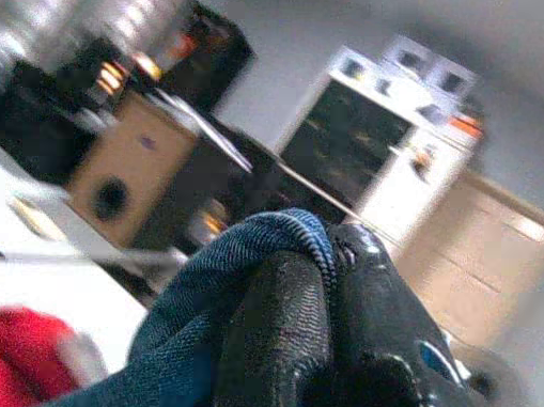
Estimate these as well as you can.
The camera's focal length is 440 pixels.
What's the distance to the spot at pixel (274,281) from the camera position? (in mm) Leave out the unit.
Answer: 69
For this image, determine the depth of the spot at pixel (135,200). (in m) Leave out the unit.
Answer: 1.01
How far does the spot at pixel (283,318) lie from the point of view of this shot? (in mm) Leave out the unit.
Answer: 63
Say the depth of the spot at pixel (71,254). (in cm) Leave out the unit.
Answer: 86
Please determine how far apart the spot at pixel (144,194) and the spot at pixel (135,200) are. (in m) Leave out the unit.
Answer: 0.03
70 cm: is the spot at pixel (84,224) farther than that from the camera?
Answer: yep
